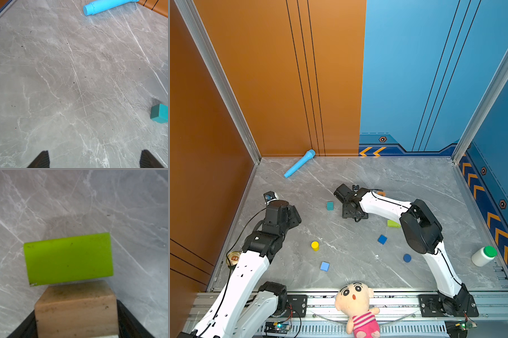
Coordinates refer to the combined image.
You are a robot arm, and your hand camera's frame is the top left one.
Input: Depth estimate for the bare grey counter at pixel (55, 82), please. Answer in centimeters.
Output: It's roughly 29.2 cm from the lens.
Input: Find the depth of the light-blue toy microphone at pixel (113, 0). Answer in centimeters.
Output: 38.4 cm.
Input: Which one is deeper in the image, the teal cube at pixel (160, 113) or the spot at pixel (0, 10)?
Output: The spot at pixel (0, 10) sits farther back.
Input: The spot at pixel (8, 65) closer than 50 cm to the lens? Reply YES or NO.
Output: YES
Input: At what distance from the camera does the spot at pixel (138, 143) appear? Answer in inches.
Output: About 10.4 in from the camera.
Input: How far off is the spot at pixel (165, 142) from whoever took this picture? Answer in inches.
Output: The spot at pixel (165, 142) sits about 10.8 in away.
